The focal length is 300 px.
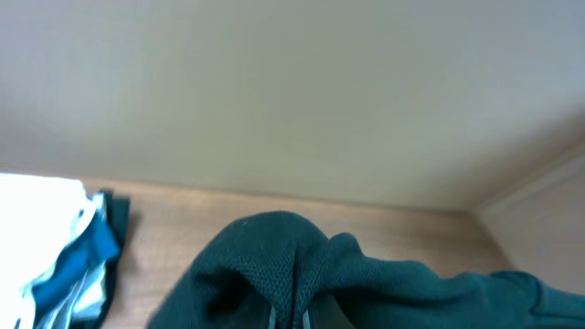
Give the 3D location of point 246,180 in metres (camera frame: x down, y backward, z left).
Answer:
(0.034, -0.667, 0.105)

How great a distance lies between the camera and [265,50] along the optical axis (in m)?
0.437

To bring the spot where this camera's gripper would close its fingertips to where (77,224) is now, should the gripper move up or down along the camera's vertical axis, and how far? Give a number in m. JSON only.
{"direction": "down", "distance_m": 0.050}

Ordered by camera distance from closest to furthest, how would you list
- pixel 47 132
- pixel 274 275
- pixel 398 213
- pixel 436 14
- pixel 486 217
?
pixel 274 275
pixel 436 14
pixel 47 132
pixel 398 213
pixel 486 217

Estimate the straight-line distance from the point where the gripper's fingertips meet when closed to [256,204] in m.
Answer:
0.592

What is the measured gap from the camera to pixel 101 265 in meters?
0.426

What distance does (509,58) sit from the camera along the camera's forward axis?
509 mm

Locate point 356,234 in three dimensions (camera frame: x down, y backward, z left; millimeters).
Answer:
(168, -722, -153)

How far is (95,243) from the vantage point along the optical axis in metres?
0.429

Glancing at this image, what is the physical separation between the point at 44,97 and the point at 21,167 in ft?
0.626

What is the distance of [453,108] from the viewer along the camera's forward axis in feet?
1.923

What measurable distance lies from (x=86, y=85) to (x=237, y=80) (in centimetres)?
22.3

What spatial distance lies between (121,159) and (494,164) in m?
0.877

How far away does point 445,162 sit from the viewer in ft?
2.383

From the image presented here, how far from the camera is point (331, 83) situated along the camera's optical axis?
0.500m

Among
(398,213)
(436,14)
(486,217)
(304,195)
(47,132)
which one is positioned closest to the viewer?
(436,14)

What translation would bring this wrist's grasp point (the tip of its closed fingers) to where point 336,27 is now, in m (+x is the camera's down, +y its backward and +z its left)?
(-0.230, -0.327, -0.064)

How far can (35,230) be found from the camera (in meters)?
0.376

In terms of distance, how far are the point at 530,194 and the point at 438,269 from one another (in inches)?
15.49

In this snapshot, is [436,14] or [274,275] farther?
[436,14]

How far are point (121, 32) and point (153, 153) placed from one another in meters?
0.237

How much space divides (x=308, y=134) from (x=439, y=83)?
10.04 inches

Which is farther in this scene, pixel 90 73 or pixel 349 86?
pixel 349 86

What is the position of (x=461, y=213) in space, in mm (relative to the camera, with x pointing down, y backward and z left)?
(154, -946, -540)

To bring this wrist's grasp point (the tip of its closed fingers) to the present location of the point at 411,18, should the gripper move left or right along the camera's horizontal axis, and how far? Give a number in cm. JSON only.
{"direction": "right", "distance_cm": 17.3}

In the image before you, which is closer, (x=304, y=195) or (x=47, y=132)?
(x=47, y=132)

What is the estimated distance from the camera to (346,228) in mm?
725
